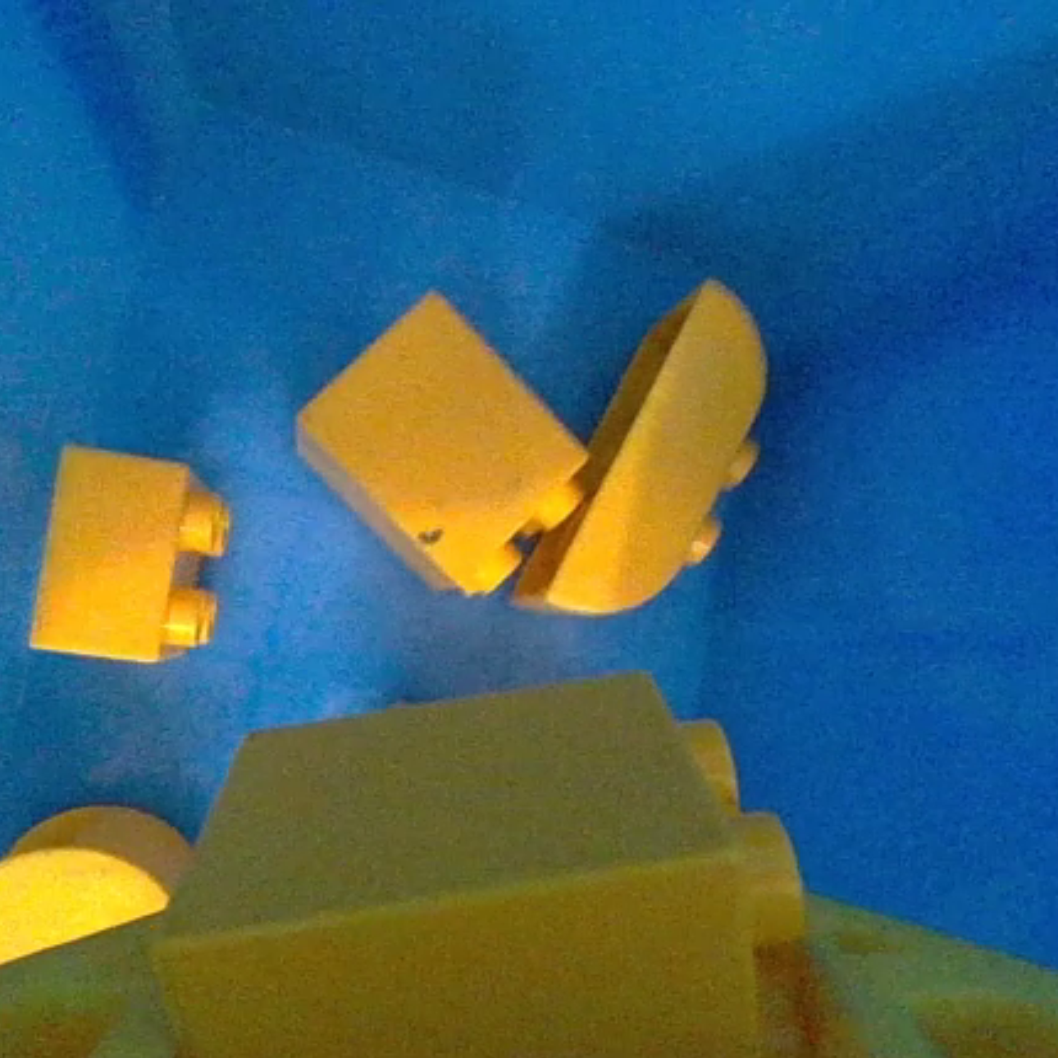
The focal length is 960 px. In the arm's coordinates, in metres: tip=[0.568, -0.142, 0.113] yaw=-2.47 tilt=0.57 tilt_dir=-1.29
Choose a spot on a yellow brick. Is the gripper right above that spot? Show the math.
Yellow brick: pixel (456, 936)
Going straight down, the gripper lands at: (517, 941)
Error right in the picture ≈ -0.010 m
Error up in the picture ≈ 0.011 m
Picture right, in the arm's axes = (cos(yaw), sin(yaw)) = (cos(-2.47), sin(-2.47)) = (-0.783, -0.622)
Picture up, in the arm's axes = (-sin(yaw), cos(yaw)) = (0.622, -0.783)
Move = error right × picture right + error up × picture up = -0.010 × (-0.783, -0.622) + 0.011 × (0.622, -0.783) = (0.015, -0.002) m
Goal = tip + move = (0.568, -0.142) + (0.015, -0.002) = (0.583, -0.144) m
Distance to move = √(0.015² + (-0.002)²) = 0.015 m
Lined up (within 0.02 m)? 0.015 < 0.02, so yes
